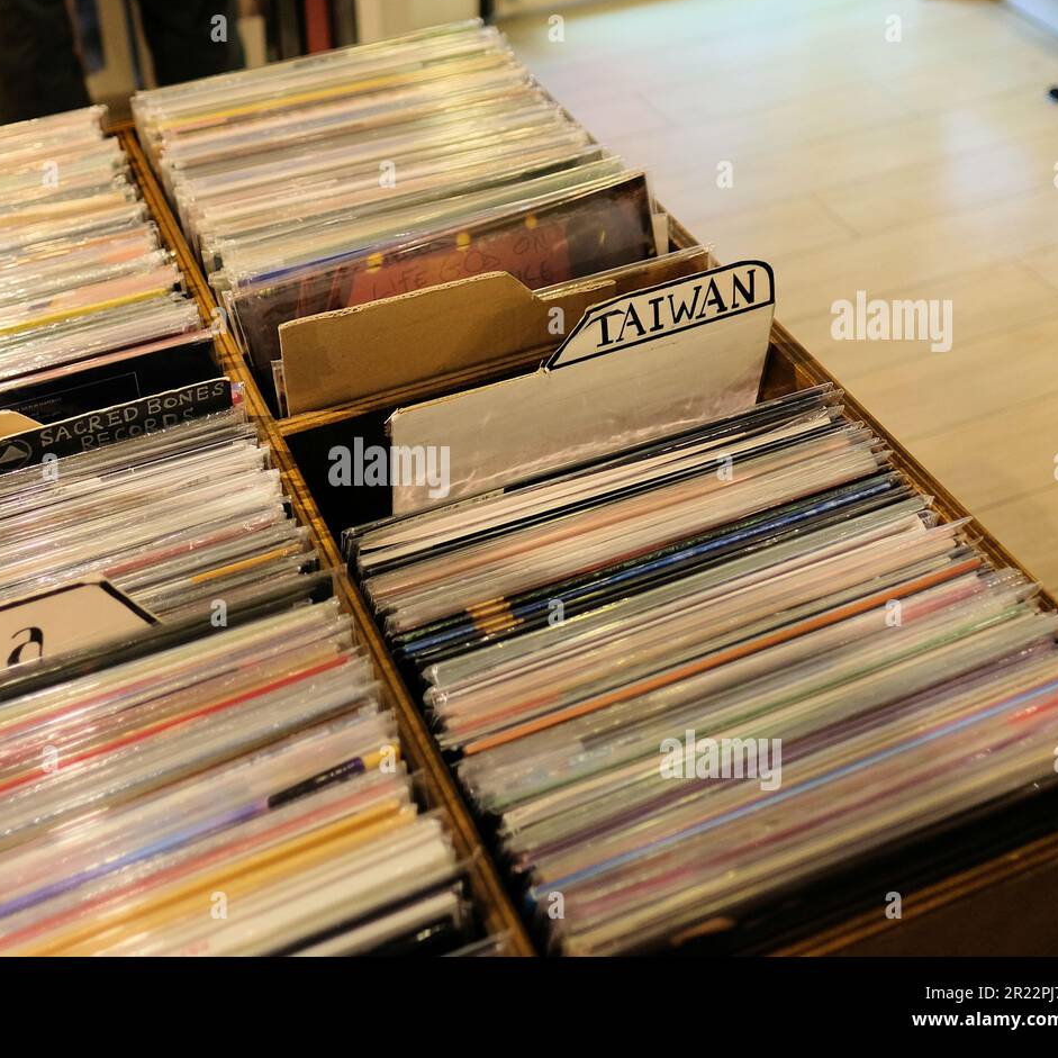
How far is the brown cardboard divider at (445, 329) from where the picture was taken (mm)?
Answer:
Approx. 1150 millimeters.
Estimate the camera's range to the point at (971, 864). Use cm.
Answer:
Approx. 92.0 centimeters.
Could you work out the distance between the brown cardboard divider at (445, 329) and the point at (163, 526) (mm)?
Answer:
Approx. 230 millimeters.
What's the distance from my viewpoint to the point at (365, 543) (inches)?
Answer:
Approx. 41.2 inches.
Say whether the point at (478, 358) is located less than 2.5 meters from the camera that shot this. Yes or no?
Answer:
Yes.
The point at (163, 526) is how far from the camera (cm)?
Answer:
Approx. 104.8 centimeters.
